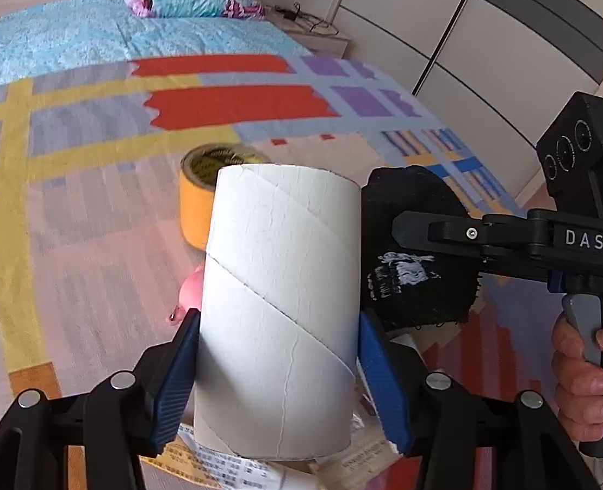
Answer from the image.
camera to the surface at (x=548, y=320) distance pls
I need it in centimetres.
~25.6 cm.
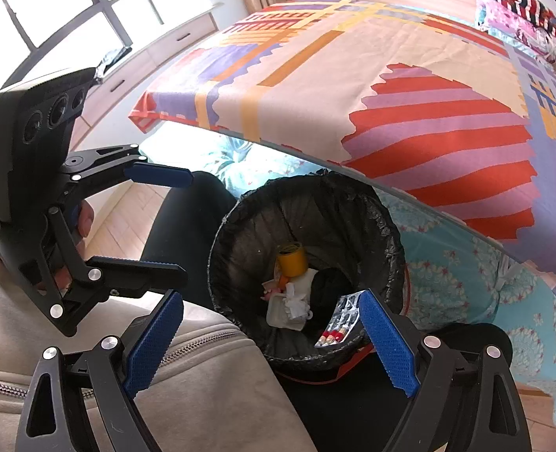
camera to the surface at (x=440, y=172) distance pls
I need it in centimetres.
~15.2 cm.
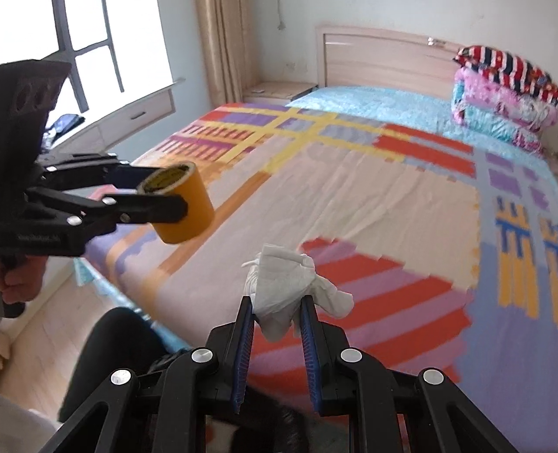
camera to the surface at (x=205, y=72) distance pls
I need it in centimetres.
~167.0 cm.
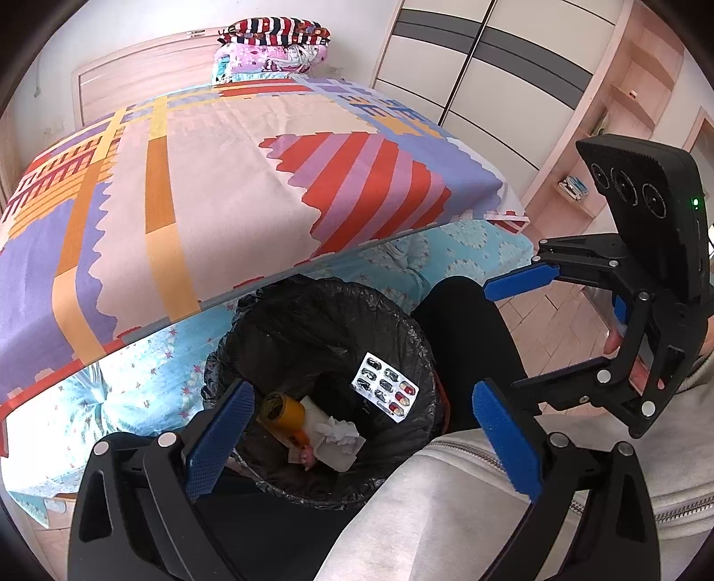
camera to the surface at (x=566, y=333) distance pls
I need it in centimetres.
~138.1 cm.
